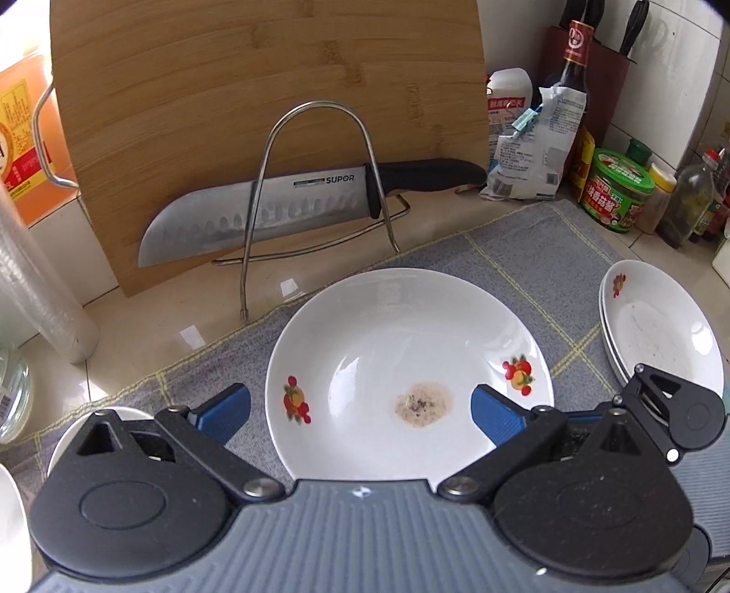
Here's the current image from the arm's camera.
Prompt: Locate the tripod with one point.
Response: Not in the image.

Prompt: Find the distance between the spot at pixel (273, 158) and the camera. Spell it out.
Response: Twenty-one centimetres.

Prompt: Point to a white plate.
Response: (411, 361)

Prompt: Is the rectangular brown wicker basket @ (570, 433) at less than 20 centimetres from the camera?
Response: Can't see any rectangular brown wicker basket.

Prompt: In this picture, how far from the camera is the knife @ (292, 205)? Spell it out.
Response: Twenty-three centimetres.

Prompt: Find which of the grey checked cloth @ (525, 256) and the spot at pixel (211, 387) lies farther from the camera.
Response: The grey checked cloth @ (525, 256).

